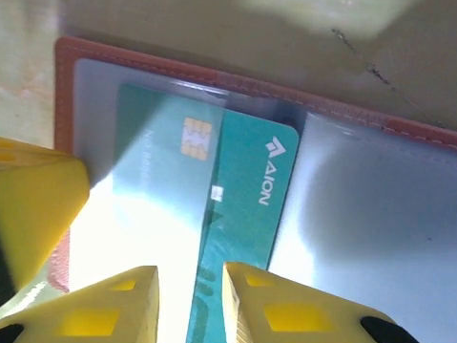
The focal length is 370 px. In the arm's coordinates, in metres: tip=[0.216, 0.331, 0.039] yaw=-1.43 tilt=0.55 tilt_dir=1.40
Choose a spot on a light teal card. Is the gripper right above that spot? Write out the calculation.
Light teal card: pixel (158, 193)
Where the gripper would land: (223, 244)
Error right in the picture: about -0.021 m
Error up in the picture: about 0.013 m
Picture right, in the arm's axes = (cos(yaw), sin(yaw)) = (cos(-1.43), sin(-1.43)) = (0.140, -0.990)
Picture up, in the arm's axes = (-sin(yaw), cos(yaw)) = (0.990, 0.140)
Move = error right * picture right + error up * picture up = -0.021 * (0.140, -0.990) + 0.013 * (0.990, 0.140) = (0.010, 0.023) m
New position = tip + move = (0.216, 0.331) + (0.010, 0.023) = (0.226, 0.354) m
Length of the move = sqrt(0.010^2 + 0.023^2) = 0.025 m
Lined up (within 0.02 m)? 0.025 >= 0.02, so no
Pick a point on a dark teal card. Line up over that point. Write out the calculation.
Dark teal card: pixel (254, 222)
Where the gripper would land: (223, 244)
Error right in the picture: about 0.008 m
Error up in the picture: about 0.010 m
Picture right, in the arm's axes = (cos(yaw), sin(yaw)) = (cos(-1.43), sin(-1.43)) = (0.140, -0.990)
Picture up, in the arm's axes = (-sin(yaw), cos(yaw)) = (0.990, 0.140)
Move = error right * picture right + error up * picture up = 0.008 * (0.140, -0.990) + 0.010 * (0.990, 0.140) = (0.011, -0.007) m
New position = tip + move = (0.216, 0.331) + (0.011, -0.007) = (0.227, 0.324) m
Length of the move = sqrt(0.011^2 + (-0.007)^2) = 0.013 m
Lined up already (within 0.02 m)? 0.013 < 0.02, so yes
